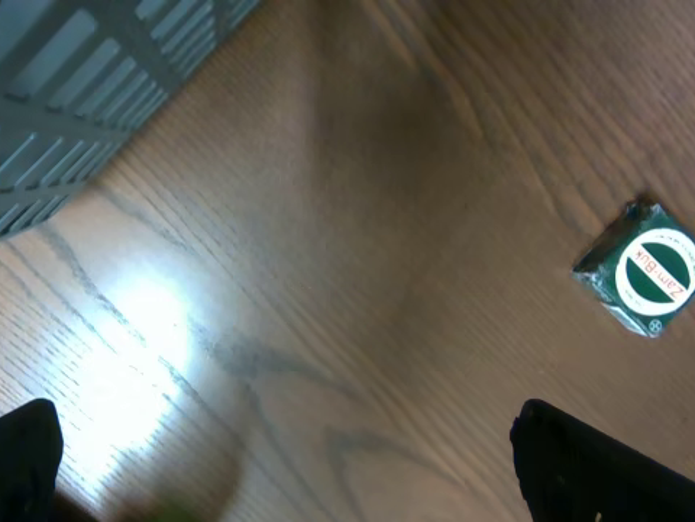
Query: Determine the physical width of the small dark green box.
Result: 7 centimetres.
Query: distance camera the small dark green box
Result: 30 centimetres.
